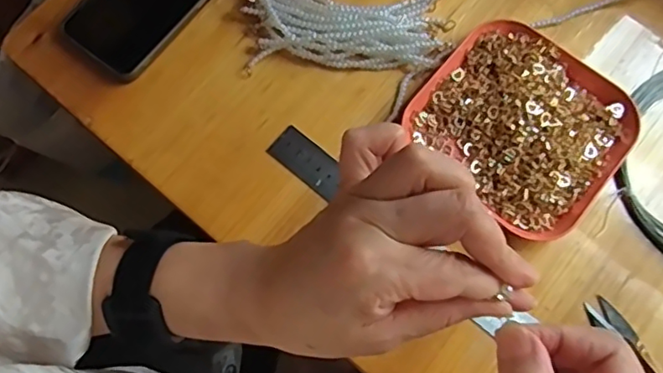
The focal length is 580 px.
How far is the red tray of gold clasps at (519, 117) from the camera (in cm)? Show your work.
Endpoints: (446, 58), (603, 187)
Actual size: about 15.1 cm
Size in the image = sqrt((603 - 446)^2 + (187 - 58)^2) = 203 px
Depth = focal length * actual size / size in the image = 580 * 15.1 / 203 = 43.1 cm
